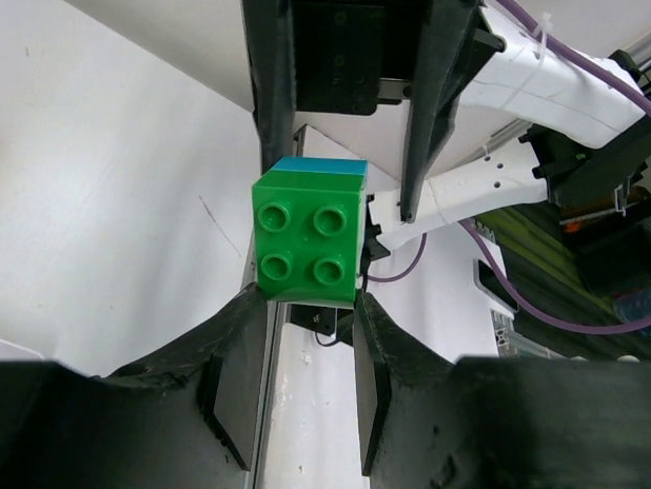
> What's the length of the vector from the surface at (371,401) to the surface at (341,231)?
4.9 cm
> what is distance of the surface at (420,144) to the camera
14.7 cm
> How far is it from the surface at (99,155) over to the surface at (304,69)?
40.6 cm
> Estimate the extra distance from the camera to the surface at (478,126) compared with the surface at (99,155).
24.7 cm
> distance from the surface at (78,14) to the surface at (478,126)?
65.4 cm
> Check the photo: how much farther is the surface at (78,14) than the surface at (371,401)?
49.2 cm
